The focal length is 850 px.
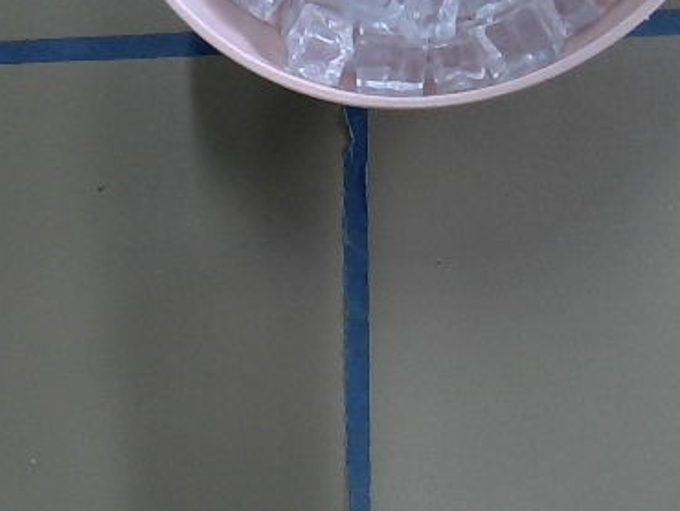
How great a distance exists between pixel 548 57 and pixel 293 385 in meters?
0.17

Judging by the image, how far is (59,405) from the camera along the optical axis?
1.208ft

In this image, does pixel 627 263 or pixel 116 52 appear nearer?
pixel 627 263

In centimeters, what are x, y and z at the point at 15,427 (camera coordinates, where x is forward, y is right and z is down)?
(37.0, -14.2, 7.5)

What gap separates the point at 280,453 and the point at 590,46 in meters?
0.20

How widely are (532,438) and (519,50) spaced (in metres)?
0.15

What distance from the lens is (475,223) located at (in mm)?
349

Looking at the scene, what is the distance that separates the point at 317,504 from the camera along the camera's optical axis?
35.5cm

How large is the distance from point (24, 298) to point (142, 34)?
0.13m

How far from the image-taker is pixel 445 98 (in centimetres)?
25.5

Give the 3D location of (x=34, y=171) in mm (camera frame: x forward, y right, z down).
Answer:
(371, -134, -37)

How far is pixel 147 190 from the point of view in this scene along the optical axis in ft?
1.20

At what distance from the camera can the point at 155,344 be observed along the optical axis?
364 mm

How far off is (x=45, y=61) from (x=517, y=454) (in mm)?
262

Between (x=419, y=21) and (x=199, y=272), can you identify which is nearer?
(x=419, y=21)

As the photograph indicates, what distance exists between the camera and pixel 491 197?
34.9cm

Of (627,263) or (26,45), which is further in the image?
(26,45)

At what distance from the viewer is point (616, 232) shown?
0.34m

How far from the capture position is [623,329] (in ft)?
1.12

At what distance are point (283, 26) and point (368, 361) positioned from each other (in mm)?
139

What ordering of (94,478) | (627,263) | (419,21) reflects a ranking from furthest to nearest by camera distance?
1. (94,478)
2. (627,263)
3. (419,21)

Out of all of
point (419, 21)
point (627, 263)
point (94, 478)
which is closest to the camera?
point (419, 21)

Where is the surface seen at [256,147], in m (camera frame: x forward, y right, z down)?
(0.360, -0.035, -0.046)
